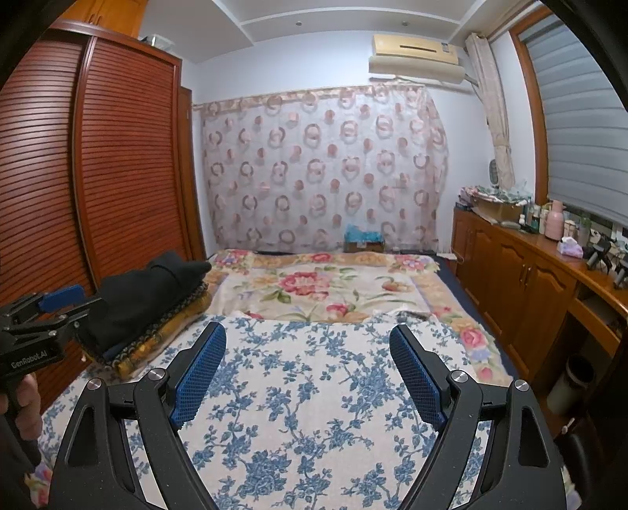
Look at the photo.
[INFO] range to the blue-flowered cloth near (314,392): 29 centimetres
[INFO] d(the blue-flowered cloth near (314,392), the surface at (281,287)): 88 centimetres
[INFO] distance camera to the surface at (260,301): 104 centimetres
[INFO] camera depth of the surface at (473,111): 151 centimetres
